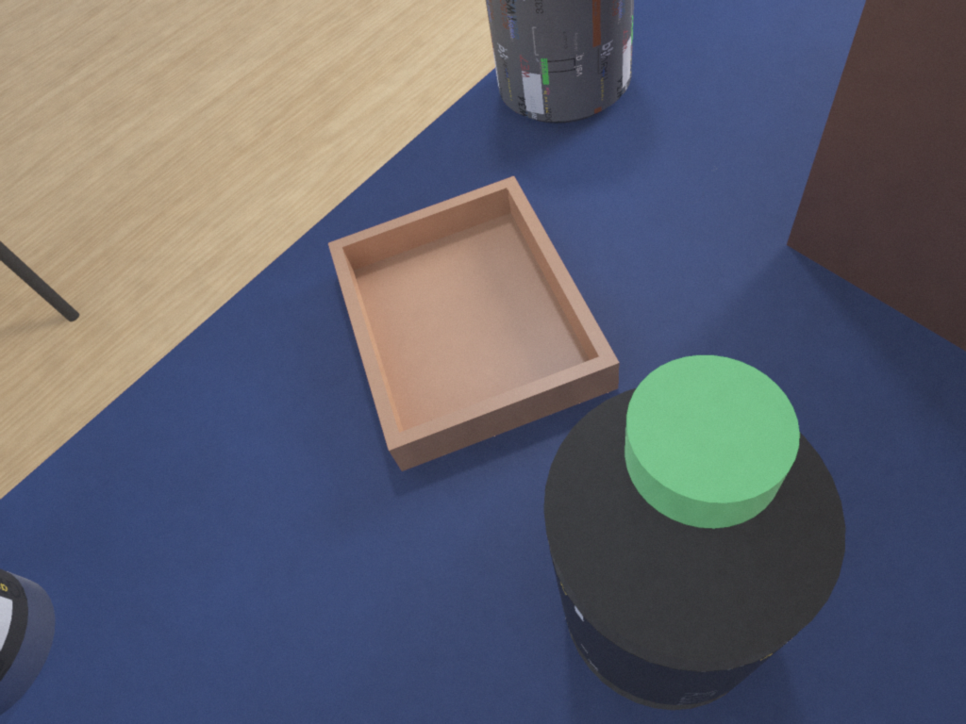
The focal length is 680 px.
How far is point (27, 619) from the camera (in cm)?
25.3
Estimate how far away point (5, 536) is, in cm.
29.0
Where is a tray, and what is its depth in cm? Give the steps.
Location: (468, 323)
Endpoints: (362, 358), (571, 278)
Span in the image = √((571 − 362)² + (358 − 278)²) = 224 px
Physical span ≈ 9.6 cm
Depth = focal length × physical span ÷ span in the image = 680 × 9.6 ÷ 224 = 29.1 cm
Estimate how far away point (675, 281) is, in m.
0.31
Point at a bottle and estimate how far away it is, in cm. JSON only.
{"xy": [691, 532], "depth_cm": 13.0}
